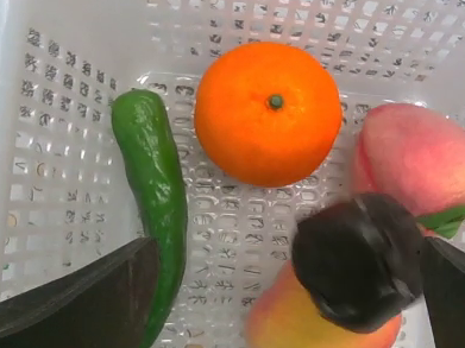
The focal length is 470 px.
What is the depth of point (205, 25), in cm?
23.7
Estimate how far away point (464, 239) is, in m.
0.279
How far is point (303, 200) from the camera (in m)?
0.290
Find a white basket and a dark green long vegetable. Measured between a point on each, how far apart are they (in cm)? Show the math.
White basket: at (440, 24), depth ≈ 23.4 cm
Dark green long vegetable: at (139, 113), depth ≈ 24.5 cm
Offset across the image ≈ 16.0 cm
Depth offset = 24.5 - 23.4 = 1.1 cm
Straight-line distance = sqrt(offset across the image^2 + depth offset^2) = sqrt(16.0^2 + 1.1^2) = 16.0 cm
